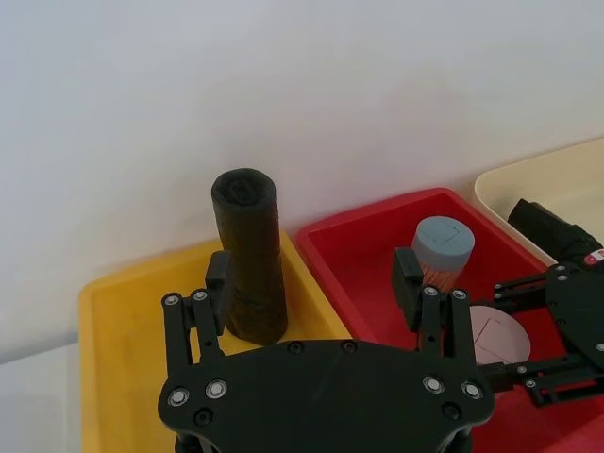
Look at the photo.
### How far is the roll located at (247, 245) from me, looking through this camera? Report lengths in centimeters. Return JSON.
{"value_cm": 24.9}

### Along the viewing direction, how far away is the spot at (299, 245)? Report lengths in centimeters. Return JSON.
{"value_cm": 35.2}

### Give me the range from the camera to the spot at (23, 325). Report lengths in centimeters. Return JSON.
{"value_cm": 33.2}

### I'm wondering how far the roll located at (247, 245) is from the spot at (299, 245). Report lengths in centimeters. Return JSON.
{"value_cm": 10.8}

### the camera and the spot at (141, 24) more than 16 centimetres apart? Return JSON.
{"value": true}

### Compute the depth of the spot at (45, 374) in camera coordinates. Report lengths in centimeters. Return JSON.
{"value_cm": 32.7}

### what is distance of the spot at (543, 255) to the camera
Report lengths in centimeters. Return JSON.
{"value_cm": 31.6}

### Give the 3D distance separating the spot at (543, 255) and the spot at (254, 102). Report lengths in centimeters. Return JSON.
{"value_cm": 27.2}

